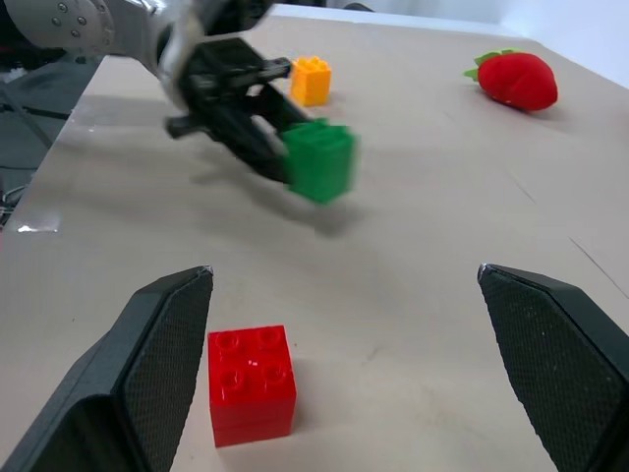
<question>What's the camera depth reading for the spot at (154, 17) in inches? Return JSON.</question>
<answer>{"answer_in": 9.7}</answer>
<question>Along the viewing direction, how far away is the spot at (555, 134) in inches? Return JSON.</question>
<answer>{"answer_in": 16.8}</answer>
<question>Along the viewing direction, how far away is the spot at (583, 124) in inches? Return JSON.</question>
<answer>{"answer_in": 18.0}</answer>
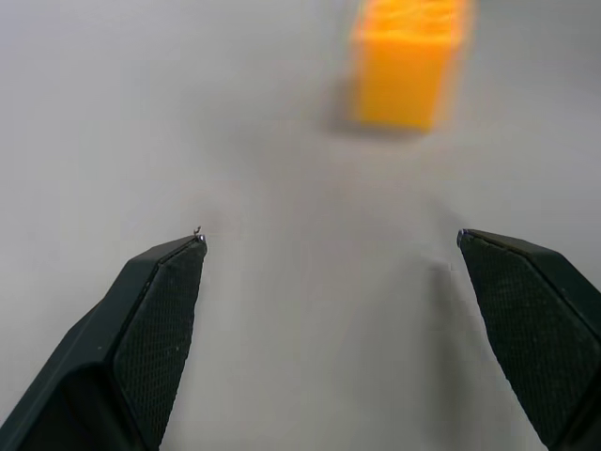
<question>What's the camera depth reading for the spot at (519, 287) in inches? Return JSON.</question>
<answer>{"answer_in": 2.9}</answer>
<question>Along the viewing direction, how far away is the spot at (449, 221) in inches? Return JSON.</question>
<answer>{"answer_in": 4.6}</answer>
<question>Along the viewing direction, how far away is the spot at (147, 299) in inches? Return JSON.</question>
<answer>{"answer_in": 2.6}</answer>
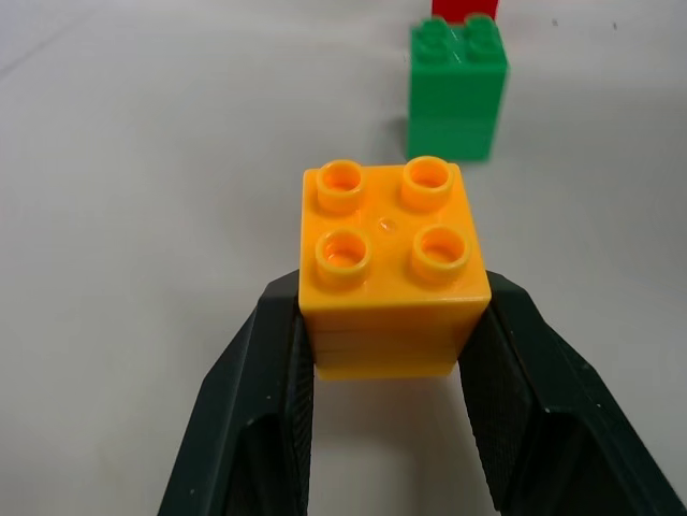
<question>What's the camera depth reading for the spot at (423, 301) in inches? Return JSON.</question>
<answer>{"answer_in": 2.9}</answer>
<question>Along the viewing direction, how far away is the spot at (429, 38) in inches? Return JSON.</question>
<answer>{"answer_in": 5.6}</answer>
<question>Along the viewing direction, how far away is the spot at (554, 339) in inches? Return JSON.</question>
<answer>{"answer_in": 2.7}</answer>
